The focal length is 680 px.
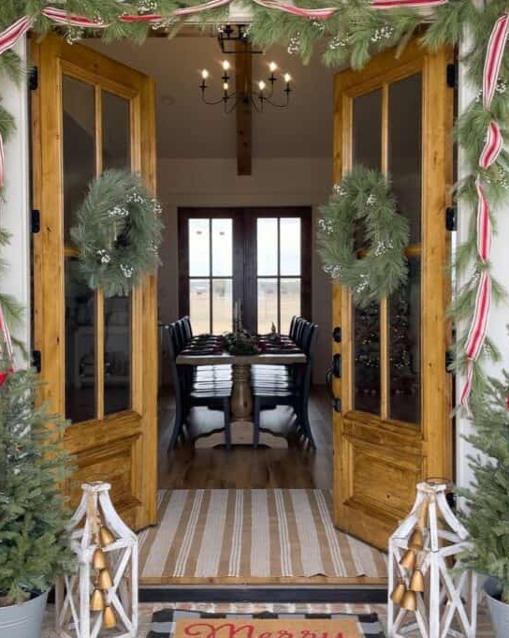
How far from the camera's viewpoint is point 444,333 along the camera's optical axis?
3150 millimetres

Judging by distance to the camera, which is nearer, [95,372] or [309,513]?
[95,372]

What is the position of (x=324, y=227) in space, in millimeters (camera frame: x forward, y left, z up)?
(3471, -357, 470)

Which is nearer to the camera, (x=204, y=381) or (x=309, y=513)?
(x=309, y=513)

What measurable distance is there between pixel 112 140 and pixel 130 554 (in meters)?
2.03

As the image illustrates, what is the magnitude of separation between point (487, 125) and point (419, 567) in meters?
1.86

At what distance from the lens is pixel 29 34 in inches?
122

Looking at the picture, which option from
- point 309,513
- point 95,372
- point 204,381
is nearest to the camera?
point 95,372

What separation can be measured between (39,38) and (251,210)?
21.3 ft

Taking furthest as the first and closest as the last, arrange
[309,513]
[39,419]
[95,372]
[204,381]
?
[204,381] > [309,513] > [95,372] > [39,419]

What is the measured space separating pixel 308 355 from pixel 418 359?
2.44 meters

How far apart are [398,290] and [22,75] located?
2.02 meters

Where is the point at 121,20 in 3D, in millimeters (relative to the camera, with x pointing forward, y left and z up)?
(2992, 594, 1331)

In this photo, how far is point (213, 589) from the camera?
10.2ft

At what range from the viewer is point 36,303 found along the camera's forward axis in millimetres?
3147

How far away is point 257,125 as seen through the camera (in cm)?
843

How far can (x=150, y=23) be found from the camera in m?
3.01

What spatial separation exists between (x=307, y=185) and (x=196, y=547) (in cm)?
664

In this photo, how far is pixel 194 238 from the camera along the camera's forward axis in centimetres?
952

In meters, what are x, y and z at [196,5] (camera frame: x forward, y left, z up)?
(3.00, 0.26, 1.40)

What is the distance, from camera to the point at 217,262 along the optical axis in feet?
31.4

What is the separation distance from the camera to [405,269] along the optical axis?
3265 mm

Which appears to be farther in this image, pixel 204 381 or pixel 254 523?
pixel 204 381
